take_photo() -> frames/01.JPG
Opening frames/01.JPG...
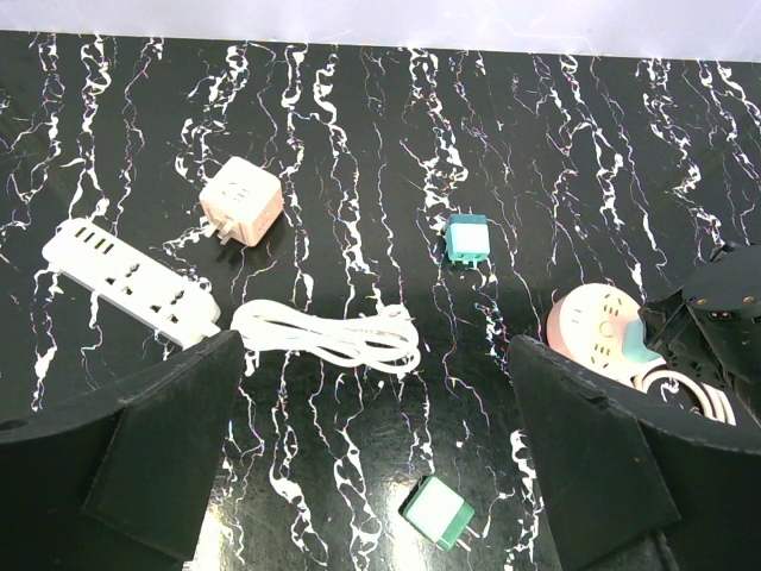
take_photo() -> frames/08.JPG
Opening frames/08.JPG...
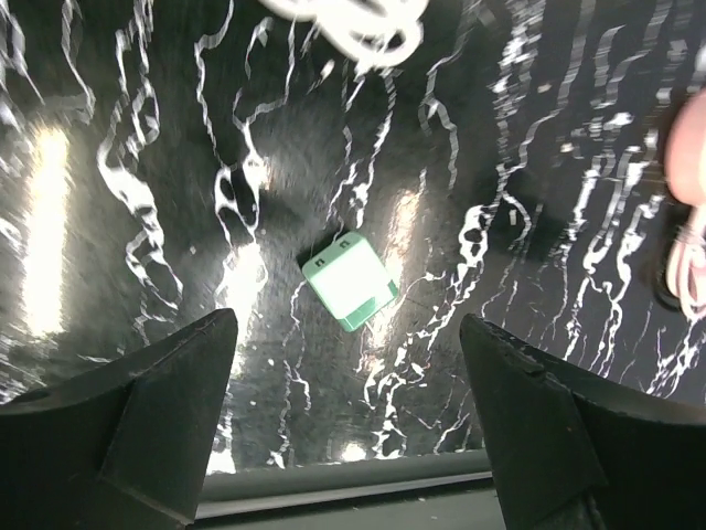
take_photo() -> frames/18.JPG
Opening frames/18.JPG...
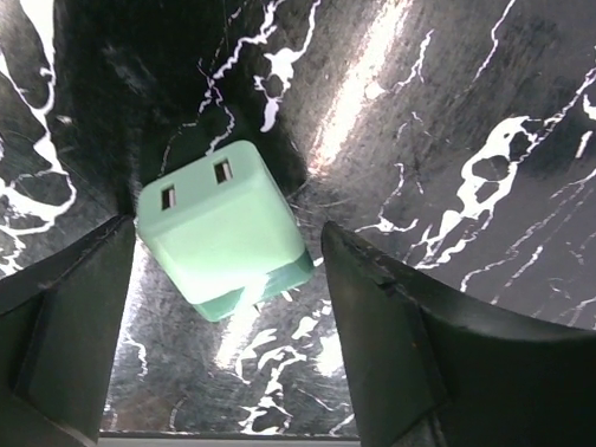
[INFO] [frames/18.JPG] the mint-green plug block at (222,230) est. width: 1.6 inches
